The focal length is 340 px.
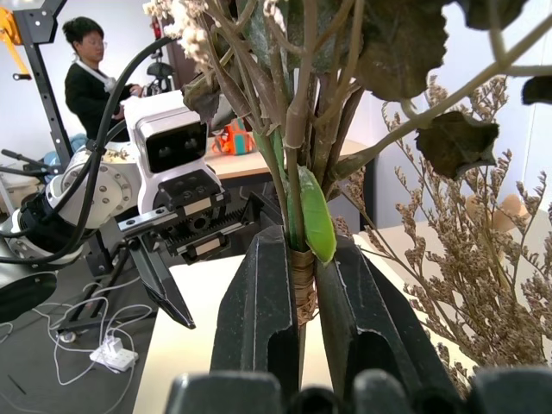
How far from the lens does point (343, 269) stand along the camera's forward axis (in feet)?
0.244

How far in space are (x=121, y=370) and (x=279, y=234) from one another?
1.452 m

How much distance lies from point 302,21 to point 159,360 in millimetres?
464

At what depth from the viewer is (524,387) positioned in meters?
0.042

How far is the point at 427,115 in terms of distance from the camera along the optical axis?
0.085 m

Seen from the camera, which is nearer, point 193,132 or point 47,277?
point 193,132

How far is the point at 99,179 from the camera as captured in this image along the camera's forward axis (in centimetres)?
27.9

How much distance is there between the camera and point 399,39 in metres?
0.069

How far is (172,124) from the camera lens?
0.216m

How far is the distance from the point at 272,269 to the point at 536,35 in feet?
0.256

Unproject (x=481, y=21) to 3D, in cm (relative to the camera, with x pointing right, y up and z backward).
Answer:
(4.4, 3.9, -7.1)

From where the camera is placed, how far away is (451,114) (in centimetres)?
8.6

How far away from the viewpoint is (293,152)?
0.079 metres

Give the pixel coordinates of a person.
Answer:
(90, 82)

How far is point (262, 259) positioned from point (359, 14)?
0.055 meters

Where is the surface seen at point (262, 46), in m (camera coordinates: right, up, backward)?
(-0.002, 0.035, -0.074)

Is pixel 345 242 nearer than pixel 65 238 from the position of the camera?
Yes

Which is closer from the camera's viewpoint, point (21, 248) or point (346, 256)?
point (346, 256)
